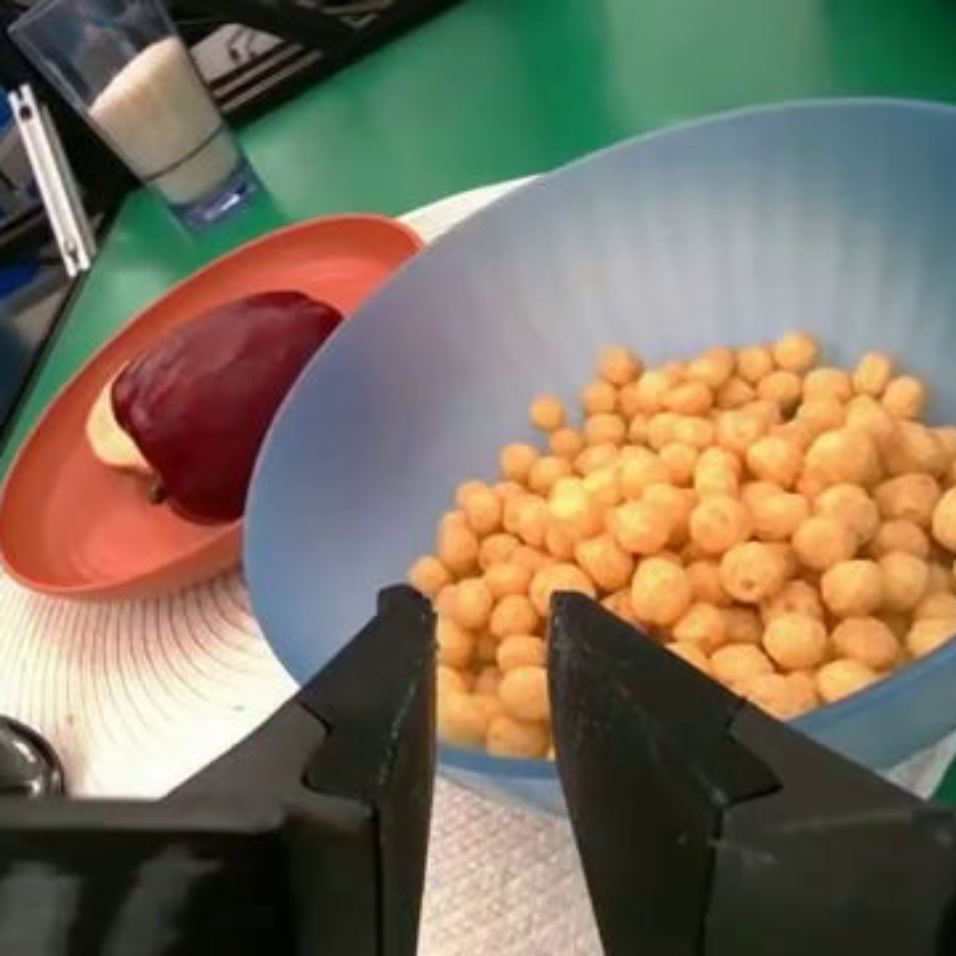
Does the blue bowl at 888,224 sit on the left-hand side of the gripper in this picture?

No.

How far forward until the jaws are level with the blue bowl at 888,224? Measure in centimeters. Tell me briefly.

10.2 cm along the approach axis.

